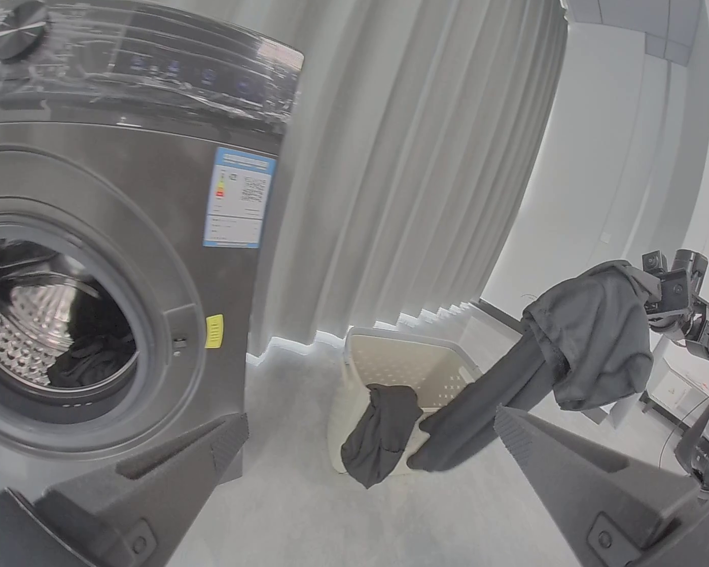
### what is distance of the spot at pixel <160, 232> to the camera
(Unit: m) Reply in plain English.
Close to 0.237 m.

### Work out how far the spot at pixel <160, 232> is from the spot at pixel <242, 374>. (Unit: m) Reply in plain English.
That's roughly 0.251 m.

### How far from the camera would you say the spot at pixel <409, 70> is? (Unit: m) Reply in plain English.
Close to 0.757 m.

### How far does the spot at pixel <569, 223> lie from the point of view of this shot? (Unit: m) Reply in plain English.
It's roughly 1.673 m from the lens.

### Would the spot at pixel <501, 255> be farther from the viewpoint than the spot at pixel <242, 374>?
Yes.

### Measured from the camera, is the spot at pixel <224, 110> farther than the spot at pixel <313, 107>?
No.

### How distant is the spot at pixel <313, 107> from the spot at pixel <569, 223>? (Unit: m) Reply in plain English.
It's about 2.090 m.

